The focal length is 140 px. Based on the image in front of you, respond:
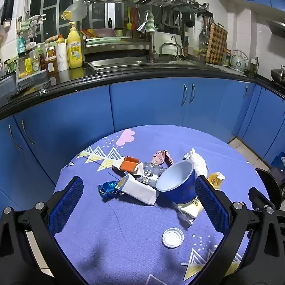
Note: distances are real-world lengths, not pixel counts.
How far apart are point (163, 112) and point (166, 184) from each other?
1.356ft

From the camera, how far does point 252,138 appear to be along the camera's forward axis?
3.871ft

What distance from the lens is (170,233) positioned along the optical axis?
0.692 ft

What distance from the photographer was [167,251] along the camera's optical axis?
0.18m

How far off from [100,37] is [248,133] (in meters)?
1.70

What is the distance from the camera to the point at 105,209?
24.7cm

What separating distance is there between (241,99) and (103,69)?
1104mm

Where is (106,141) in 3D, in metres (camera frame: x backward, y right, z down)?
(-0.412, -0.110, -0.002)

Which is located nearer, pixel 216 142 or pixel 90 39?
pixel 216 142

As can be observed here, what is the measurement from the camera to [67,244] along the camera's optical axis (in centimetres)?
17.3

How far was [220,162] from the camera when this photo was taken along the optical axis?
0.35 metres

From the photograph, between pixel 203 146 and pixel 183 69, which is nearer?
pixel 203 146

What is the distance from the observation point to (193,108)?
0.69 meters

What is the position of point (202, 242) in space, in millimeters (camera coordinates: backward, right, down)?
(-190, 119, 194)

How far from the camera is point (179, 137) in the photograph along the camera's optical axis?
44.2 centimetres

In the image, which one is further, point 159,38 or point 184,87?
point 159,38

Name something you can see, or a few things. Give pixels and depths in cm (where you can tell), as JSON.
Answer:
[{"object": "white carton", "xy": [138, 189], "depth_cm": 24.5}, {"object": "blue patterned cloth", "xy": [117, 230], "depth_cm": 21.5}, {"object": "blue foil wrapper", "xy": [108, 189], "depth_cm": 25.1}, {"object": "orange box", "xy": [130, 165], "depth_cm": 30.2}, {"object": "white tissue wad", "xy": [198, 162], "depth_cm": 31.9}, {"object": "clear lid", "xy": [172, 237]}]

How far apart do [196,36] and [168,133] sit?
119.2 cm
